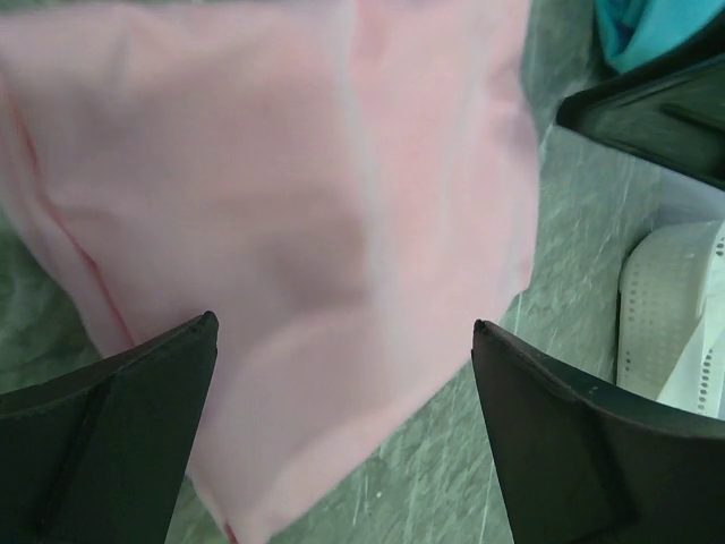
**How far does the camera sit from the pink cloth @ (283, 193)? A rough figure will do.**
Close to 19 cm.

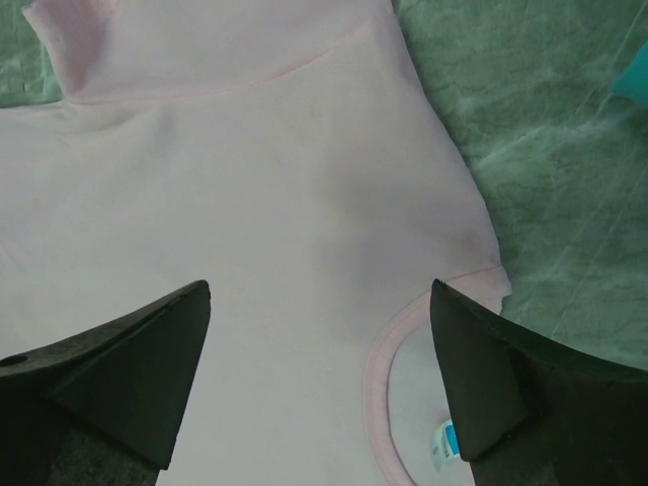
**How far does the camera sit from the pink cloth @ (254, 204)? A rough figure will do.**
Close to 22 cm.

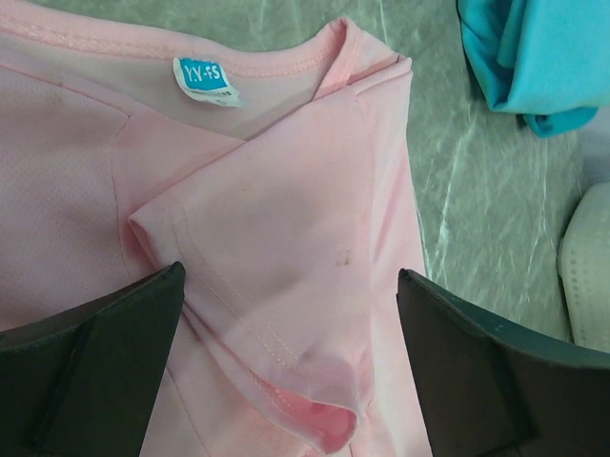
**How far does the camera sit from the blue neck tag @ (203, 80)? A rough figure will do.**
Close to 16 cm.

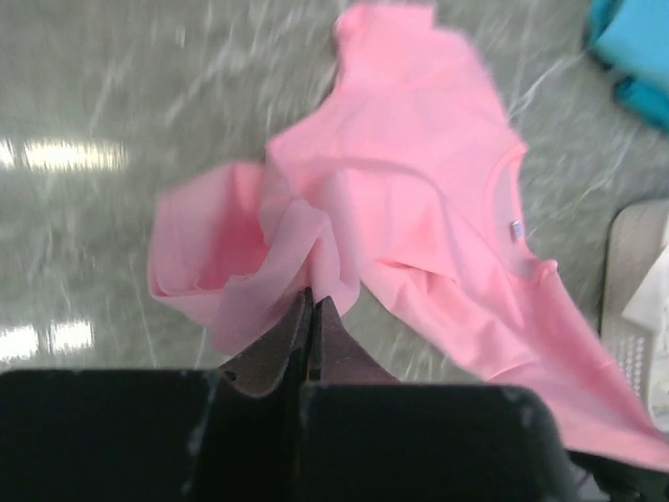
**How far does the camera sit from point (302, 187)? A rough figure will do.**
Close to 36 cm.

